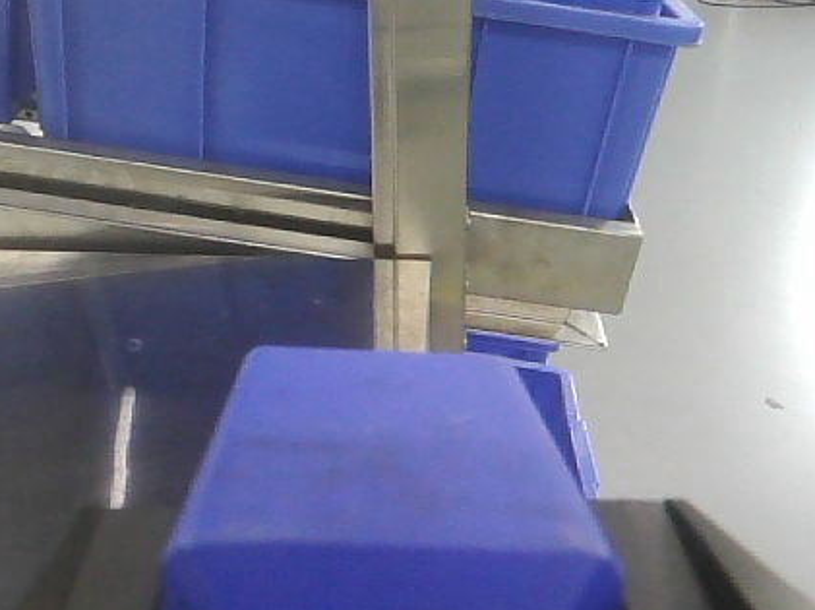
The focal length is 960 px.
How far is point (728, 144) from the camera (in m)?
2.901
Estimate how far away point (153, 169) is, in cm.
68.8
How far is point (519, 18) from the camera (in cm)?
63.9
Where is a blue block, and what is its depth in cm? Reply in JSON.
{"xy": [390, 562], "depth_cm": 7.9}
